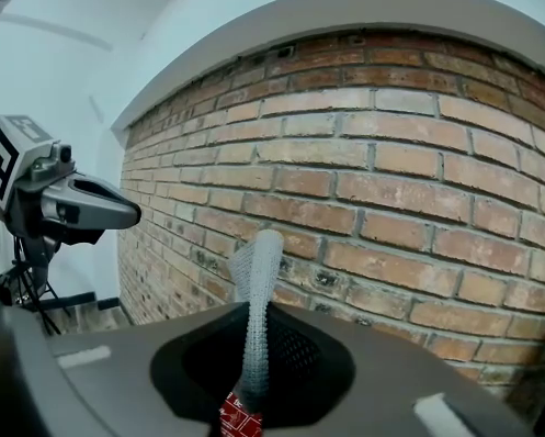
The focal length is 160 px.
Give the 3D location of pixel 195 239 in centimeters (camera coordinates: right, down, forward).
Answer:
(-22.8, 6.3, 45.8)

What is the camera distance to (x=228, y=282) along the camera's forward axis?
39.4 centimetres

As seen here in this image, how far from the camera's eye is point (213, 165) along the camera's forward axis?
433 mm

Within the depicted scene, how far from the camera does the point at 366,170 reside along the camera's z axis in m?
0.260

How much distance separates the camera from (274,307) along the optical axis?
92 mm

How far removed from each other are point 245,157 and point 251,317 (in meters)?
0.358

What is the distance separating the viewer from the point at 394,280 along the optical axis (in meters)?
0.233

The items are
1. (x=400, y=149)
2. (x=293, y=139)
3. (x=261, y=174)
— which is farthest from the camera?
(x=261, y=174)

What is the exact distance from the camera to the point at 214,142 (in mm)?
432

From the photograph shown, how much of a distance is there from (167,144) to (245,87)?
405 millimetres

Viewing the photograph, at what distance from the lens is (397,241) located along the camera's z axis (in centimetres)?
23.5

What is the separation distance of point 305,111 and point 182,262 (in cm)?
55.5

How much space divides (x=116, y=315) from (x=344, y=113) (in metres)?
1.796

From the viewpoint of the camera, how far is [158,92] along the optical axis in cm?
50.0

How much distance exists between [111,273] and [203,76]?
1.497m

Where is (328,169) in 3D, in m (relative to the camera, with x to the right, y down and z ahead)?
(0.103, -0.089, 0.292)

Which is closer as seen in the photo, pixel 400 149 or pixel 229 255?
pixel 400 149

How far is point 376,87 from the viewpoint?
0.242 metres

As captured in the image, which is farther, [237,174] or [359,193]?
[237,174]

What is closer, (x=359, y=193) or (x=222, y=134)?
(x=359, y=193)

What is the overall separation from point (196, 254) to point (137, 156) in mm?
786

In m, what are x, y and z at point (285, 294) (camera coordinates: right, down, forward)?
(0.029, 0.157, 0.322)

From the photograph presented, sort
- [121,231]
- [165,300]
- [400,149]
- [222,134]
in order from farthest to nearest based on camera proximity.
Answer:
1. [121,231]
2. [165,300]
3. [222,134]
4. [400,149]
